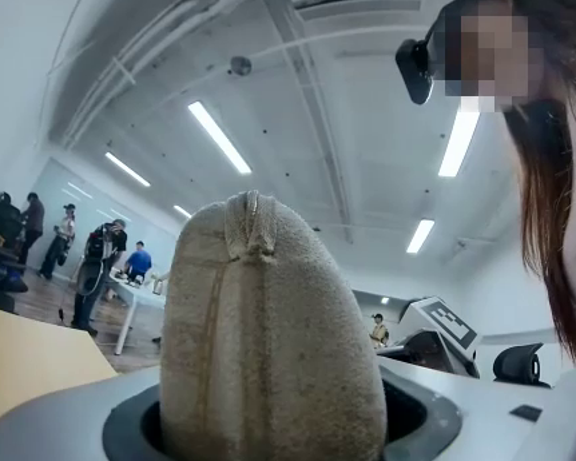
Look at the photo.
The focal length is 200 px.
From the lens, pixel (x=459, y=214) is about 285.3 cm away.
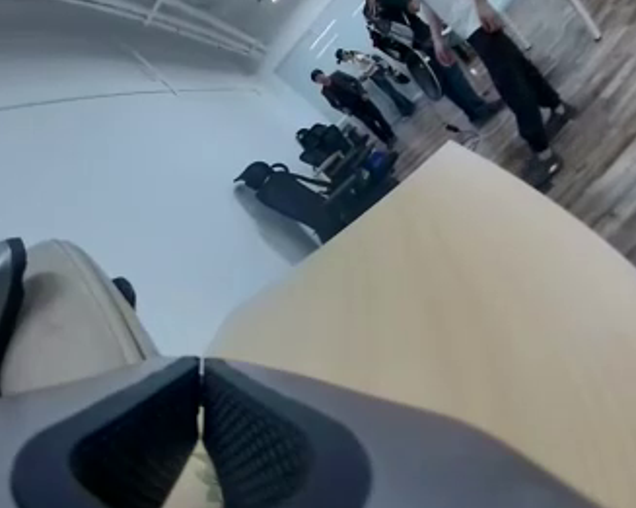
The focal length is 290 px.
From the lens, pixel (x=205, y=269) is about 123.0 cm away.
